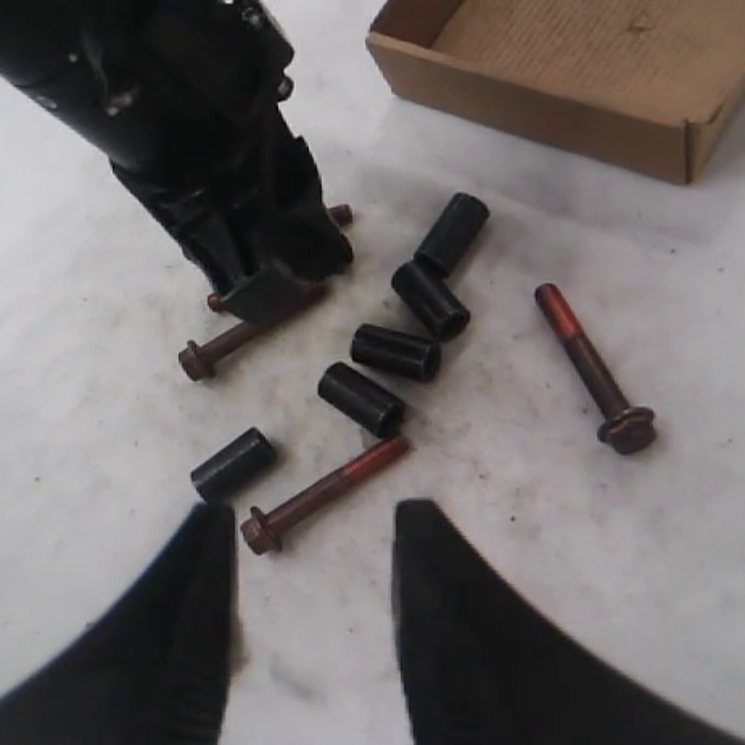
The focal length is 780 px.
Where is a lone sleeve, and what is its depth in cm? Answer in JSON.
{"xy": [235, 464], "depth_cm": 32.7}
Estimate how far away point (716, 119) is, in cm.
29.3
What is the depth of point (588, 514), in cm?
28.5
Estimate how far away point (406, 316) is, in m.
0.34
